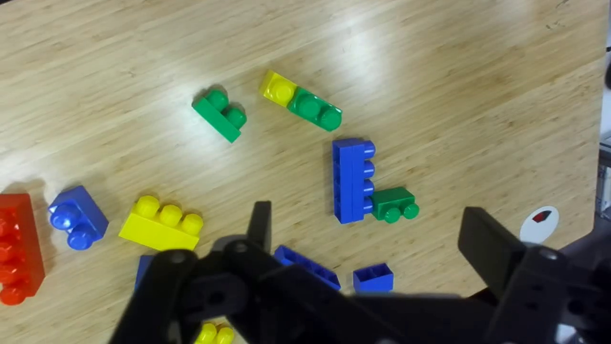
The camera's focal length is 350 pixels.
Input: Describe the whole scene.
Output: Red, blue, yellow and green toy bricks lie on a light wood-grain surface, some of them joined together. Dark gripper fingers reach in from the bottom edge and hide part of the view. A white oval with a red and black mark sits near the right side.
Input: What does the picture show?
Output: Colourful toy building bricks are scattered on a light wooden surface, with a black gripper at the bottom of the view.
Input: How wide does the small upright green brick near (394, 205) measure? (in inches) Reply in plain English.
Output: A grasp on the small upright green brick near (394, 205) requires a jaw opening of about 2.6 in.
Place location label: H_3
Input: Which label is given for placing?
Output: H_3
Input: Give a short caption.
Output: Toy bricks spread across a wooden surface beneath a black gripper.
